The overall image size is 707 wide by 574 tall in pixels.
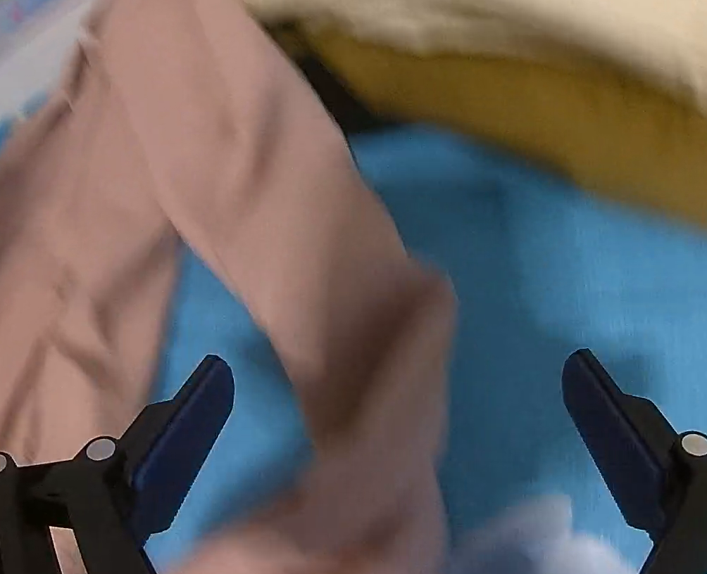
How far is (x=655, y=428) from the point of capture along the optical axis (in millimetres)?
68

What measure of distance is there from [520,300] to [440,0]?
0.137 meters

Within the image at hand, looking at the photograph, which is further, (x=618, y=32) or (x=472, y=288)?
(x=472, y=288)

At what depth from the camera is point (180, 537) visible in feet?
0.537

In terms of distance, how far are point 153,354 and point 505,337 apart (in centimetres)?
18.1

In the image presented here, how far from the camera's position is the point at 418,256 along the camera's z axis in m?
0.210

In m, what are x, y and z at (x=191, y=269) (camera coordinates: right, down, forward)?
(-0.099, -0.009, 0.253)

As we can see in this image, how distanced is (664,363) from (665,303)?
0.029 metres

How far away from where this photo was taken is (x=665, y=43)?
121 millimetres

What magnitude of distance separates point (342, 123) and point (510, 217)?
117 mm

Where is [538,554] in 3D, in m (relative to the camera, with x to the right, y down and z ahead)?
(0.062, 0.098, 0.124)

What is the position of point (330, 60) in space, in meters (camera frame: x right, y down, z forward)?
(-0.015, -0.124, 0.218)

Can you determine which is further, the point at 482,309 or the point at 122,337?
the point at 122,337

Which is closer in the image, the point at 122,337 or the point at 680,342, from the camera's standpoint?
the point at 680,342

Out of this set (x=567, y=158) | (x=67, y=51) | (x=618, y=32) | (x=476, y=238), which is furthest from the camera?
(x=67, y=51)

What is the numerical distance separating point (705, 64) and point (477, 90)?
108 millimetres

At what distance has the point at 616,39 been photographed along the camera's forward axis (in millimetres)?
129

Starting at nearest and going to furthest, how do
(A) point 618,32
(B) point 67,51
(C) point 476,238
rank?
(A) point 618,32
(C) point 476,238
(B) point 67,51

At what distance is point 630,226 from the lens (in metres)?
0.177

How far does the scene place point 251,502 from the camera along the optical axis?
0.166 meters

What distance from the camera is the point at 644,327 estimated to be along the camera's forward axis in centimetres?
15.5

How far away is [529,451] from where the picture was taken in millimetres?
148

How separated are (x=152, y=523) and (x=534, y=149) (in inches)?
7.63
